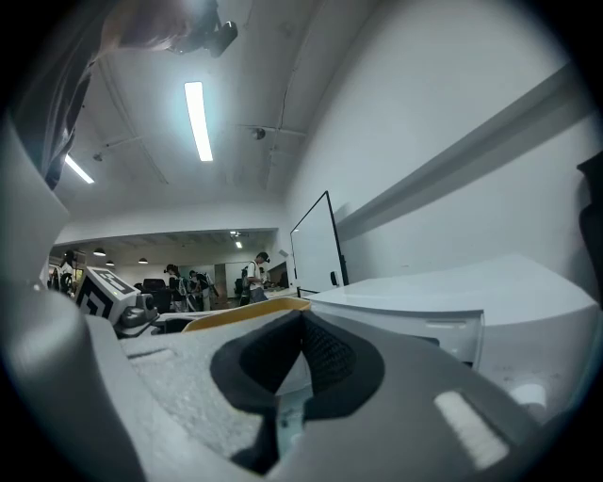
Which is the more distant of the spot at (350, 175) and the spot at (258, 239)? The spot at (258, 239).
Does the spot at (382, 269) appear deeper in the image than the spot at (209, 222)? (yes/no) No.
Estimate the distance between the camera and the spot at (340, 181). Roughly is fine. 4 feet.
In this picture, how far from the camera is the spot at (360, 200)? Roughly is fine. 3 feet.
What's the distance to the spot at (215, 202) from the camera position? Roughly is fine. 9 feet.
Determine the distance from the spot at (209, 222) to the spot at (350, 175). Roughly is fine. 10 feet.
